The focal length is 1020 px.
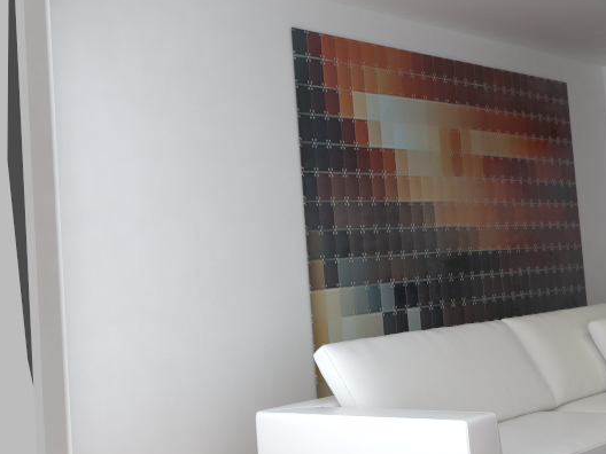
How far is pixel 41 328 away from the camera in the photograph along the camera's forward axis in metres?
3.58

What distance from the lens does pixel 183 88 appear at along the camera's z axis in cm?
442

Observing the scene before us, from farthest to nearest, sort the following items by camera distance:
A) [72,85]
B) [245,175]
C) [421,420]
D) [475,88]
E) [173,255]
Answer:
[475,88] → [245,175] → [173,255] → [72,85] → [421,420]

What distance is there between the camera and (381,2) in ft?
17.4

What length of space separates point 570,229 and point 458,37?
1.65m

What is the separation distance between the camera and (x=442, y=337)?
14.5 ft

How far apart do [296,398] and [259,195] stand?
37.8 inches

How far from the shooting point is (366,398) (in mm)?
3874

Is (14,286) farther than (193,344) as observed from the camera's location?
Yes

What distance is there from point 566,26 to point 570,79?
101 centimetres

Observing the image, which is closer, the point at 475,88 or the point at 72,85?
the point at 72,85

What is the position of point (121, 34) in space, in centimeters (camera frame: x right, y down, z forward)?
(-75, -79, 420)

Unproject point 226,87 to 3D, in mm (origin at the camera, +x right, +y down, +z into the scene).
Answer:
(-345, -632, 4608)

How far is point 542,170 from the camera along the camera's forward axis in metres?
6.62

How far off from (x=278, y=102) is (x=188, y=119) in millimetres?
582

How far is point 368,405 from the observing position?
3864 millimetres

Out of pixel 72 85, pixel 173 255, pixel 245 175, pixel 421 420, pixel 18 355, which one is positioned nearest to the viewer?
pixel 421 420

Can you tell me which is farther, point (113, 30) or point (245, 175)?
point (245, 175)

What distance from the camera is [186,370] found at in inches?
169

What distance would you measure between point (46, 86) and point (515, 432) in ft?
7.41

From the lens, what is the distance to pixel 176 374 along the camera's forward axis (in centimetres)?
426

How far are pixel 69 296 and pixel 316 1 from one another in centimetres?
209

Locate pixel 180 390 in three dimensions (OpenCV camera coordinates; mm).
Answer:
(-506, 677, 4265)
